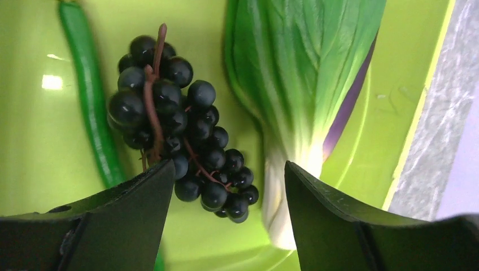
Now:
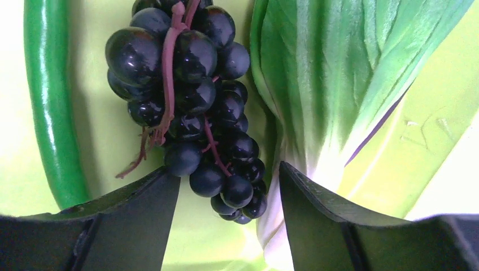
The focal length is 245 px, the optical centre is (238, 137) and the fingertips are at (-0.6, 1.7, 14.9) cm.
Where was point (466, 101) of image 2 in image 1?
[416, 68]
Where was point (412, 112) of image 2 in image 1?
[379, 87]
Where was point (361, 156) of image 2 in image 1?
[346, 132]
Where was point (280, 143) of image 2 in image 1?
[265, 139]
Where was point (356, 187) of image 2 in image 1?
[350, 161]
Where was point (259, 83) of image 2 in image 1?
[240, 95]
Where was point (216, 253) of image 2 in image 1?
[233, 244]
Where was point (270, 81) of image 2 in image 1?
[248, 91]
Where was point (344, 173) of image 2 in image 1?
[328, 152]
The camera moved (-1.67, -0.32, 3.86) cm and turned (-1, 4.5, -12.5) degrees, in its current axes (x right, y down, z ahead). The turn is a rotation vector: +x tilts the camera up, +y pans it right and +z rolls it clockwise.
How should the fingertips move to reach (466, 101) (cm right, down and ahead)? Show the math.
Same point in image 1: (416, 68)
Lens distortion: small
Without the rotation = (416, 68) rotated by (1, -4.5, 12.5) degrees = (399, 103)
Shift in x = 399 − 466 = -67 px
Pixels from centre = 399 − 238 = 161 px
Depth = (focal length × move right − pixels from centre × move ahead) / shift = (245 × (-1.67) − 161 × 3.86) / (-67) = (-409.15 − 621.46) / (-67) = -1030.61 / (-67) = 15.4 cm
Right of the camera ≈ 14.5 cm
Down from the camera ≈ -2.2 cm
From the fingertips = (right, down, depth) − fingertips = (14.5, -2.2, 15.4) − (-0.6, 1.7, 14.9) = (15.1, -3.9, 0.5) cm
Is that point where the fingertips would close? no
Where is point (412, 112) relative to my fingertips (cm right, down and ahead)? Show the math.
Same point in image 1: (379, 87)
Lens distortion: small
Without the rotation = (379, 87) rotated by (1, -4.5, 12.5) degrees = (362, 113)
Shift in x = 362 − 412 = -50 px
Pixels from centre = 362 − 238 = 124 px
Depth = (focal length × move right − pixels from centre × move ahead) / shift = (245 × (-1.67) − 124 × 3.86) / (-50) = (-409.15 − 478.64) / (-50) = -887.79 / (-50) = 17.8 cm
Right of the camera ≈ 12.8 cm
Down from the camera ≈ -1.8 cm
From the fingertips = (right, down, depth) − fingertips = (12.8, -1.8, 17.8) − (-0.6, 1.7, 14.9) = (13.4, -3.5, 2.9) cm
Is that point where the fingertips would close? no
